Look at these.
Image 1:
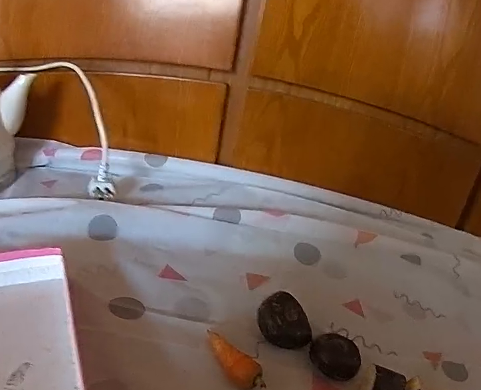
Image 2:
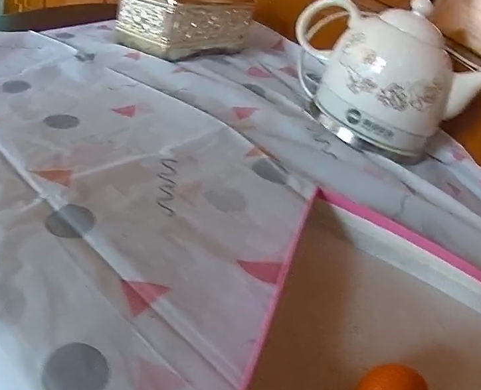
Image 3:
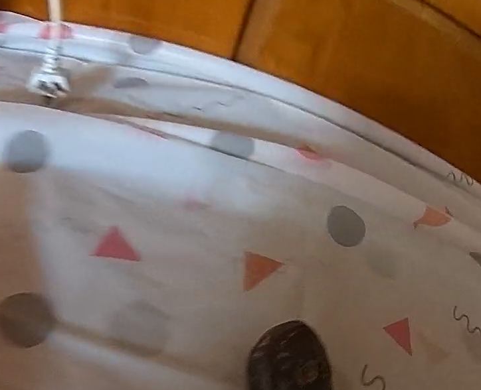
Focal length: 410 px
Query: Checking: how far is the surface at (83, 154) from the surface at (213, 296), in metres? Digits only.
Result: 0.122
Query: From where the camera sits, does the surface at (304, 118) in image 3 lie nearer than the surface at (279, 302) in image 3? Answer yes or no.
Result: No
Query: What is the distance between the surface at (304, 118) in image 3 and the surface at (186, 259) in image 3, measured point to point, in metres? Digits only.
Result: 0.195
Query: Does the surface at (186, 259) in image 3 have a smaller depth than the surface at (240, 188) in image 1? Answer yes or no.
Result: Yes
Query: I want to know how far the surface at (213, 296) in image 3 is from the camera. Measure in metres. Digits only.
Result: 0.212
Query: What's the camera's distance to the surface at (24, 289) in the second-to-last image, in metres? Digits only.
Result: 0.185
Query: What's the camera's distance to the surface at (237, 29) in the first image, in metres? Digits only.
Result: 0.513
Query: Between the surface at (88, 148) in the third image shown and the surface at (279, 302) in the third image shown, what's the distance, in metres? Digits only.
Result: 0.152
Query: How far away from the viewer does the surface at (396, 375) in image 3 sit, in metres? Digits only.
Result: 0.216
